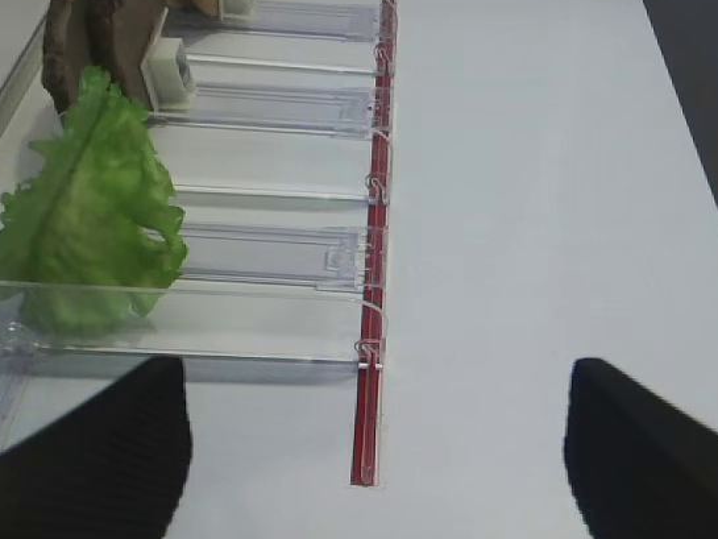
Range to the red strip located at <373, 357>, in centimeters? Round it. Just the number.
32
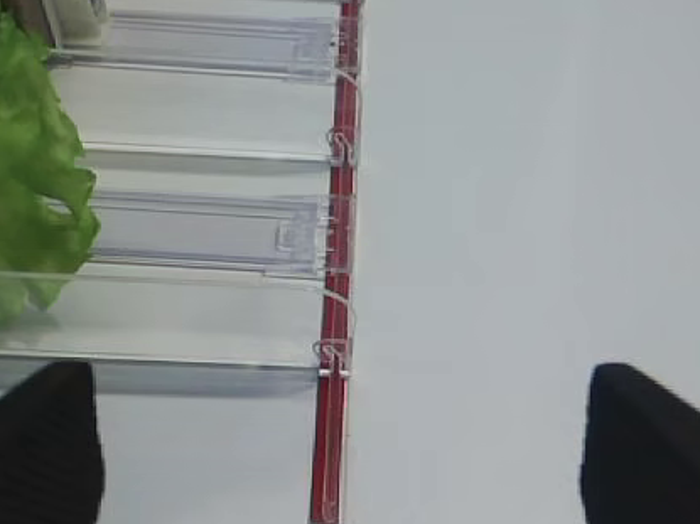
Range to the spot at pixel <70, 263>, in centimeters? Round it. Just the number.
29
